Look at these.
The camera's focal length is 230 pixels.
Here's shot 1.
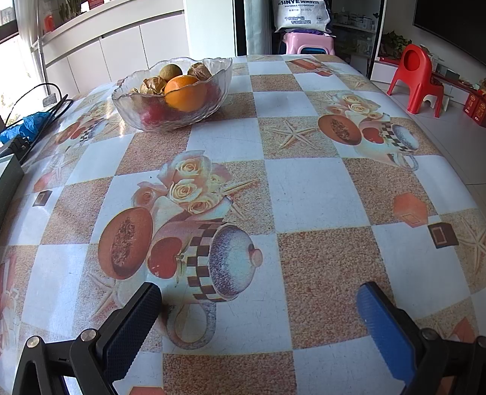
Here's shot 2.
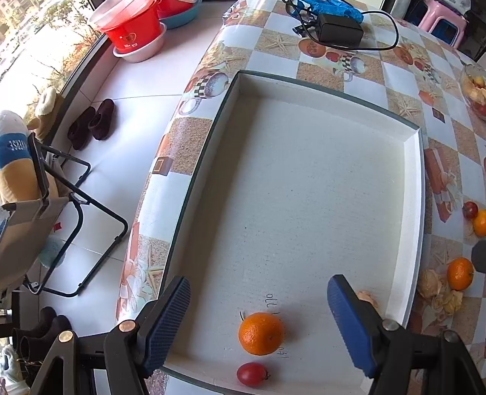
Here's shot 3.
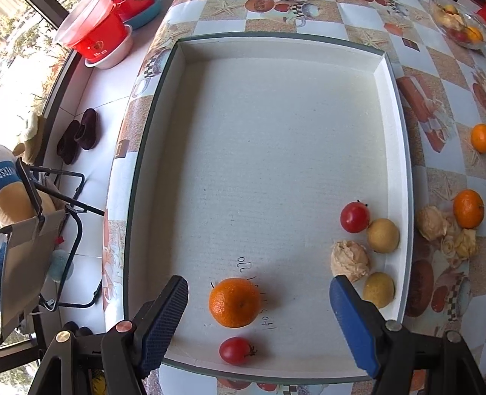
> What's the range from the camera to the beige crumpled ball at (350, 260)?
Estimated at 14.1 cm.
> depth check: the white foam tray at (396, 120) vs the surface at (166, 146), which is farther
Farther: the surface at (166, 146)
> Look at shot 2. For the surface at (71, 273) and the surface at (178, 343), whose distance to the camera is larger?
The surface at (71, 273) is further.
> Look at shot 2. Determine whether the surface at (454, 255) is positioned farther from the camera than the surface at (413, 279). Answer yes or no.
yes
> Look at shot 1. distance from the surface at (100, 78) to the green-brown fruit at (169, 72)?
Roughly 161.3 cm in a straight line.
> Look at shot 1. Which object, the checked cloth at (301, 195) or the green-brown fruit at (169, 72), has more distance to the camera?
The more distant is the green-brown fruit.
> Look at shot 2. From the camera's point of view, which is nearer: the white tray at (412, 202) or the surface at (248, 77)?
Closer: the white tray at (412, 202)
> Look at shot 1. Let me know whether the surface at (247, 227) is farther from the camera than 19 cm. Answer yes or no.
no
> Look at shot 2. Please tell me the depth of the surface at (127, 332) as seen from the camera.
I'd say 6.5 cm.
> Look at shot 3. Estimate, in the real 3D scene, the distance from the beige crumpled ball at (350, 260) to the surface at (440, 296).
Looks like 12.0 cm.
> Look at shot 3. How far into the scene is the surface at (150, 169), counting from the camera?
Somewhere near 18.3 cm.
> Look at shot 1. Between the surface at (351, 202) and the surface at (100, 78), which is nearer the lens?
It looks like the surface at (351, 202) is nearer.
